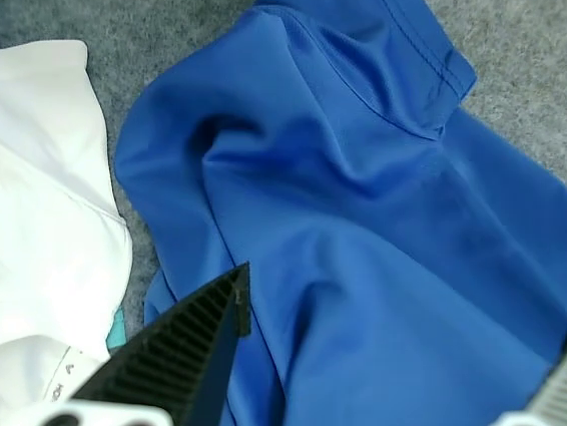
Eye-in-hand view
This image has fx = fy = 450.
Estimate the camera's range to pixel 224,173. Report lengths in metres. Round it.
0.22 m
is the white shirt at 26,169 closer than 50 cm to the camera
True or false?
true
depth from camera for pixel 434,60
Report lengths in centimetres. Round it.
22 cm
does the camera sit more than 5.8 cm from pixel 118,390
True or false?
true
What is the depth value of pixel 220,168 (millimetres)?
218 mm
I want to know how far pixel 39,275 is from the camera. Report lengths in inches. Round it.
8 in
